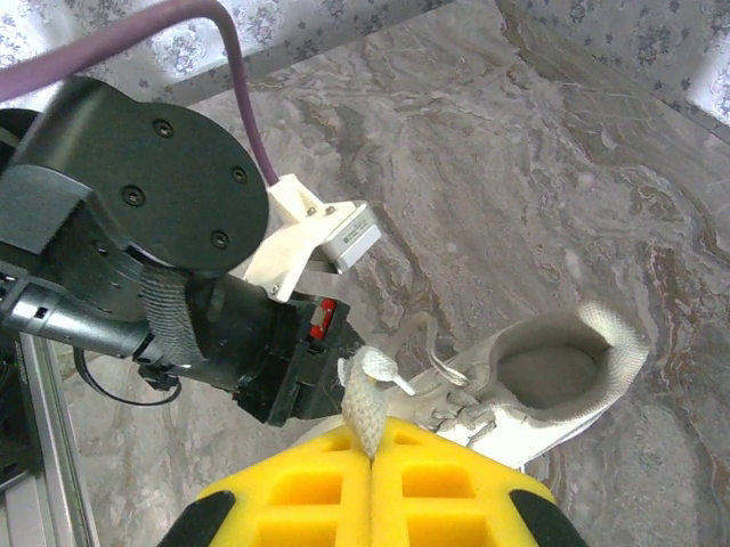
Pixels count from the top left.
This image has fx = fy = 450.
Quick one: depth of the point at column 615, row 519, in mm? -> 308 mm
From the point at column 655, row 452, how far is the point at column 615, row 519, in mm? -> 60 mm
If I'm looking through this camera, how far away is the point at column 357, row 103, in mm? -> 551 mm
the depth at the point at column 655, row 452, in mm? -> 328 mm
Along the viewing direction, how far away is the point at column 334, row 495, in mm? -> 72 mm
